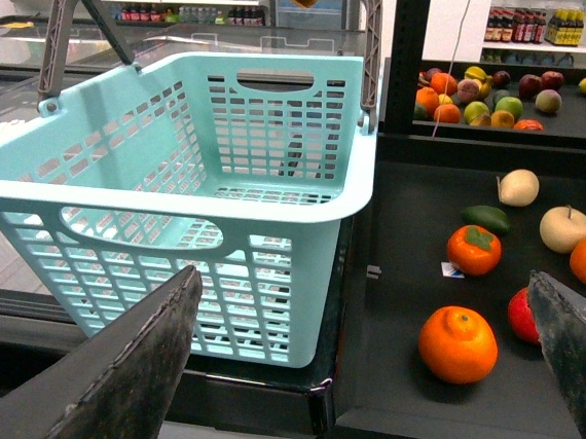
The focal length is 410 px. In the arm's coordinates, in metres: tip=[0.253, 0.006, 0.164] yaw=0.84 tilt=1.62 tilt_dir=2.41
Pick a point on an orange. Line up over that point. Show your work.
Orange: pixel (458, 343)
Spot straight below the gripper: below the image
Gap right in the image ≈ 0.150 m
Gap up in the image ≈ 0.258 m
Image right, in the arm's axes = (cos(yaw), sin(yaw)) = (cos(0.84), sin(0.84)) = (0.667, 0.745)
Image up, in the arm's axes = (-sin(yaw), cos(yaw)) = (-0.745, 0.667)
Move = gap right × image right + gap up × image up = 0.150 × (0.667, 0.745) + 0.258 × (-0.745, 0.667) = (-0.092, 0.284) m
New position = tip + move = (0.253, 0.006) + (-0.092, 0.284) = (0.161, 0.290) m
Distance to move = √((-0.092)² + 0.284²) = 0.299 m
Lined up before moving (within 0.02 m)? 0.299 ≥ 0.02, so no
